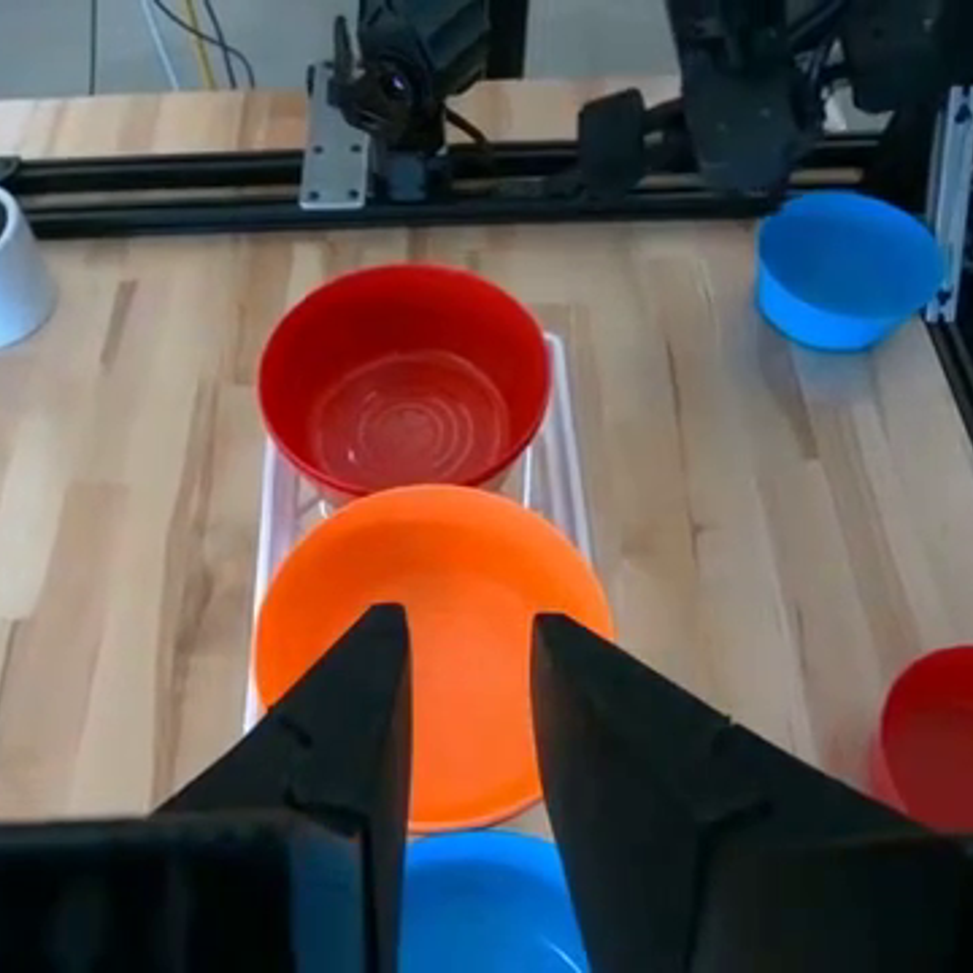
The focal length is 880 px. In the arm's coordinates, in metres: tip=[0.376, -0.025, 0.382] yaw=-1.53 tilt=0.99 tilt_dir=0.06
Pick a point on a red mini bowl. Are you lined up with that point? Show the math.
Red mini bowl: at (406, 352)
Where the gripper would land if lowered straight down: (461, 944)
Error right in the image ≈ -0.015 m
Error up in the image ≈ 0.248 m
Image right, in the arm's axes = (cos(yaw), sin(yaw)) = (cos(-1.53), sin(-1.53)) = (0.041, -0.999)
Image up, in the arm's axes = (-sin(yaw), cos(yaw)) = (0.999, 0.041)
Move = error right × image right + error up × image up = -0.015 × (0.041, -0.999) + 0.248 × (0.999, 0.041) = (0.247, 0.025) m
Goal = tip + move = (0.376, -0.025) + (0.247, 0.025) = (0.623, 0.000) m
Length of the move = √(0.247² + 0.025²) = 0.248 m
Lined up (within 0.02 m)? 0.248 ≥ 0.02, so no
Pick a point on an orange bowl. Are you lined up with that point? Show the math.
Orange bowl: at (436, 550)
Where the gripper would land if lowered straight down: (461, 944)
Error right in the image ≈ -0.004 m
Error up in the image ≈ 0.130 m
Image right, in the arm's axes = (cos(yaw), sin(yaw)) = (cos(-1.53), sin(-1.53)) = (0.041, -0.999)
Image up, in the arm's axes = (-sin(yaw), cos(yaw)) = (0.999, 0.041)
Move = error right × image right + error up × image up = -0.004 × (0.041, -0.999) + 0.130 × (0.999, 0.041) = (0.130, 0.009) m
Goal = tip + move = (0.376, -0.025) + (0.130, 0.009) = (0.506, -0.016) m
Length of the move = √(0.130² + 0.009²) = 0.130 m
Lined up (within 0.02 m)? 0.130 ≥ 0.02, so no
